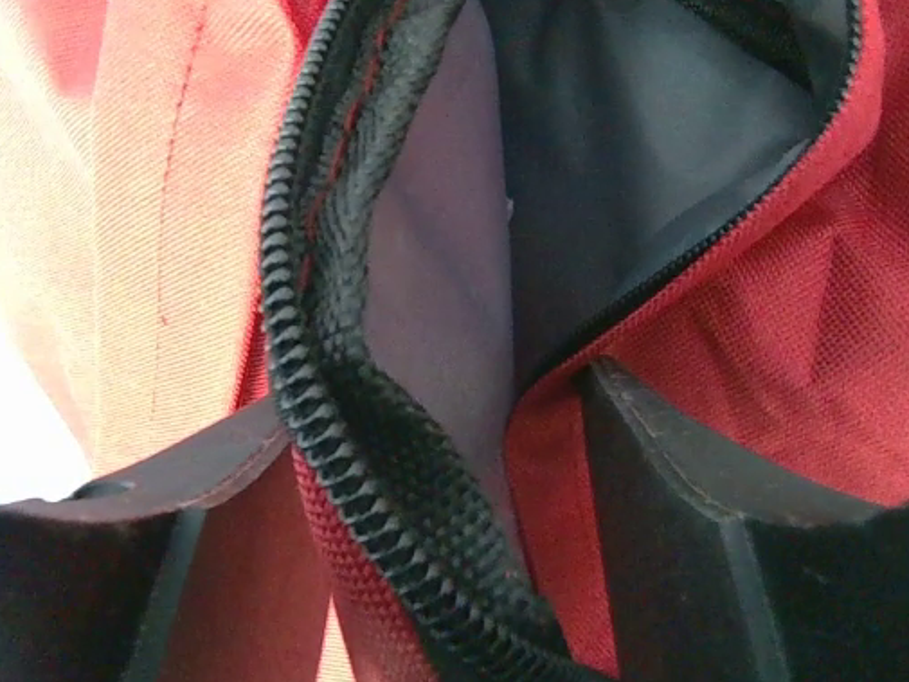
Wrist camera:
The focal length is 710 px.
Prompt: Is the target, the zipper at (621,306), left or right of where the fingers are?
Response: Right.

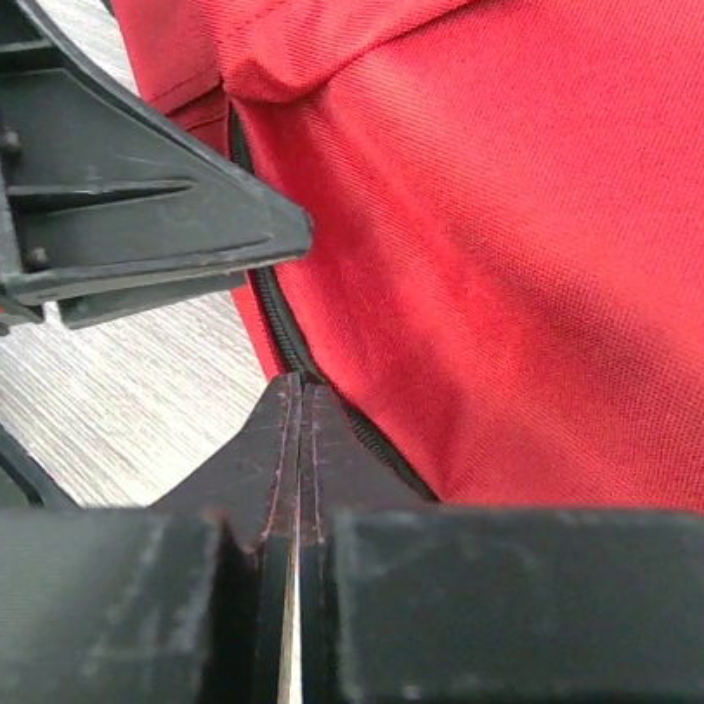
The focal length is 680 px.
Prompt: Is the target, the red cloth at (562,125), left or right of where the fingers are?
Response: Right.

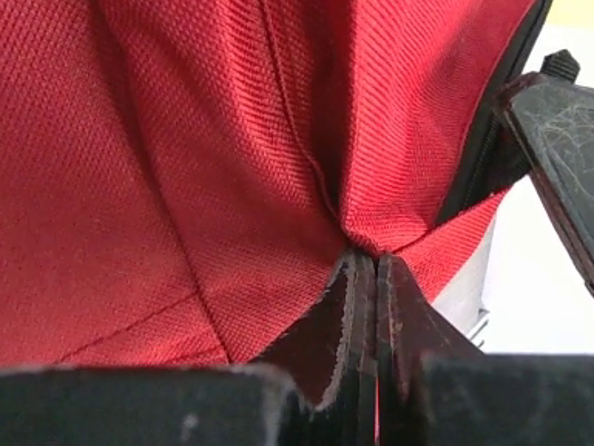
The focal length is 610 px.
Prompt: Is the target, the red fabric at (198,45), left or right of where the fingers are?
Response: Left.

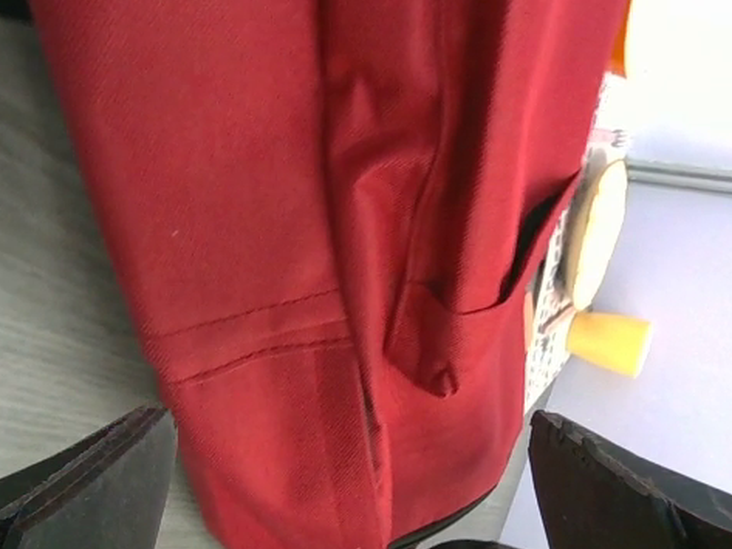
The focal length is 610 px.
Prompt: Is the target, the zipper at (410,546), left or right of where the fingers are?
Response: Right.

